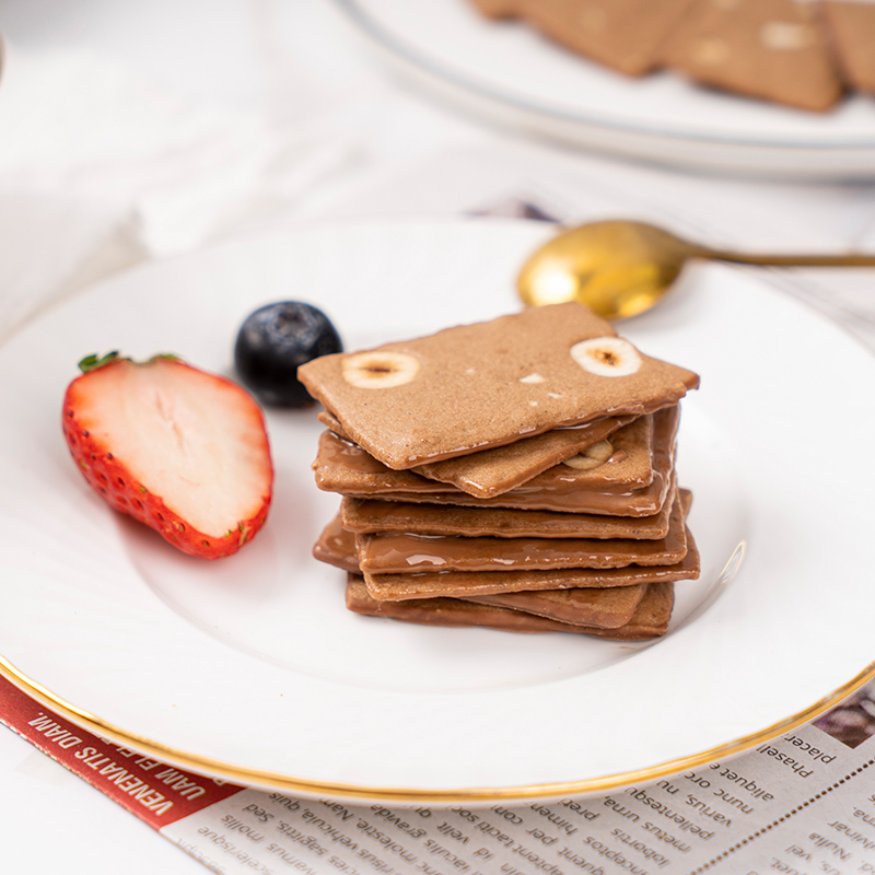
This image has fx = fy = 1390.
### What gripper opening do I need for the blueberry at pixel [282, 350]? Reply in plain English.
For the blueberry at pixel [282, 350], the width is 0.018m.

### What gripper opening do I need for the stack of chocolate biscuits at pixel [509, 477]? Reply in plain English.
For the stack of chocolate biscuits at pixel [509, 477], the width is 0.054m.

### What gripper opening do I need for the halved strawberry at pixel [173, 448]? Reply in plain English.
For the halved strawberry at pixel [173, 448], the width is 0.027m.

### depth of the halved strawberry at pixel [173, 448]
Reply in plain English.
The depth at the halved strawberry at pixel [173, 448] is 0.223m.

### Give an estimate of the distance between the strawberry green calyx at pixel [117, 357] and the stack of chocolate biscuits at pixel [509, 477]. Reply in plain English.
distance from the strawberry green calyx at pixel [117, 357] to the stack of chocolate biscuits at pixel [509, 477] is roughly 0.078m

